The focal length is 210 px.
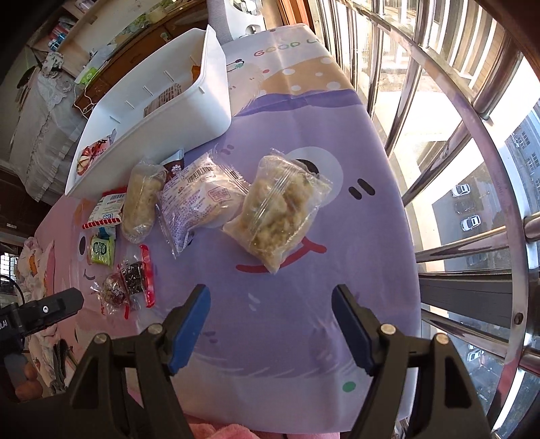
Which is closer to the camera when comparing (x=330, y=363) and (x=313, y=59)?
(x=330, y=363)

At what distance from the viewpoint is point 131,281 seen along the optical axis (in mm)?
210

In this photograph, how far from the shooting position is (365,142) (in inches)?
6.93

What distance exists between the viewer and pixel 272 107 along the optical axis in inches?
8.44

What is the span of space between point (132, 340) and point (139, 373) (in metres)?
0.024

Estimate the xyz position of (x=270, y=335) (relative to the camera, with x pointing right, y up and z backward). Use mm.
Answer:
(0, -93, -171)

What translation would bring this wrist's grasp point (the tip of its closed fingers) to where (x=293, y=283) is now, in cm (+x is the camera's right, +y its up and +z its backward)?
(1.9, -0.8, -4.5)

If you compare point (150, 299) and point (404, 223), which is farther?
point (150, 299)

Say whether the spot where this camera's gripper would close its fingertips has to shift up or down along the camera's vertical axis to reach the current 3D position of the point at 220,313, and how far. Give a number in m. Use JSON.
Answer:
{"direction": "down", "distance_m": 0.043}

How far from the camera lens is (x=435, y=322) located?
0.780 feet

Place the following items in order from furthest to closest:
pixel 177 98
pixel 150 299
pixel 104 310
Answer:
pixel 104 310, pixel 150 299, pixel 177 98

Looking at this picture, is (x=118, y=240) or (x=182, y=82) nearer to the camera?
(x=118, y=240)

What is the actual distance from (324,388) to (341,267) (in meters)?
0.116

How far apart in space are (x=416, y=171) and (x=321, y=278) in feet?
2.174

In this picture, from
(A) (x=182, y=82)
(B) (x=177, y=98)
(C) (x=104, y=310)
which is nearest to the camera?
(B) (x=177, y=98)

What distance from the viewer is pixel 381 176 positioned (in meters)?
0.167

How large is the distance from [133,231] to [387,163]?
0.285 m

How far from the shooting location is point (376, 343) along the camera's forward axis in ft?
0.213

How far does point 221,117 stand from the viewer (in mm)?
200

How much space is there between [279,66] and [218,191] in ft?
0.720

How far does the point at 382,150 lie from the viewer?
6.72 inches

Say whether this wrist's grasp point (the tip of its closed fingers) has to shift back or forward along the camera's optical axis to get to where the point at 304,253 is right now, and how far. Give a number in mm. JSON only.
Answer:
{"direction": "forward", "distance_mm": 46}

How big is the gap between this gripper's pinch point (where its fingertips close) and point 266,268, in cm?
5.4

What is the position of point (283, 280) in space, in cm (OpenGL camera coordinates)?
(1.1, -4.2, -17.7)

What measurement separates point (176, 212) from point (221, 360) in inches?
6.03

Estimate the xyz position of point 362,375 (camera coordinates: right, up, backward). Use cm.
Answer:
(8.3, -12.8, -14.0)

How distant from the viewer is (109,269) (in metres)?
0.254
